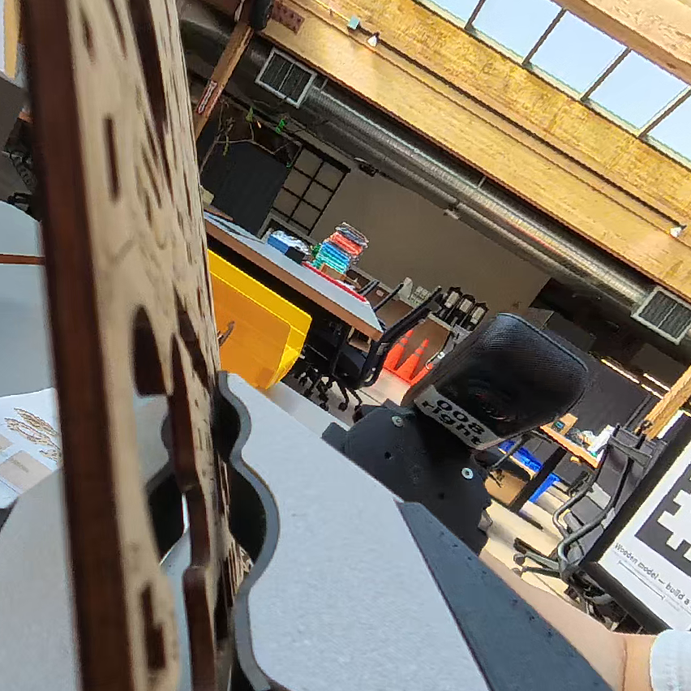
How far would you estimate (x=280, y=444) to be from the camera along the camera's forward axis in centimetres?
10.7

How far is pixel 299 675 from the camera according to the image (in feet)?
0.218

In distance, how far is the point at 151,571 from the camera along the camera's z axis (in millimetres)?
46

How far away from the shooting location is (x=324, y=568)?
0.082 metres

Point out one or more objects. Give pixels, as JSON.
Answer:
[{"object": "thin laser-cut plywood sheet", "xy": [109, 251]}]

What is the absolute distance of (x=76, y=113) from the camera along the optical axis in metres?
0.040

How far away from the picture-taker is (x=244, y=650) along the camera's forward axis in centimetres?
6.9

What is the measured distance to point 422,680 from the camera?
0.069m
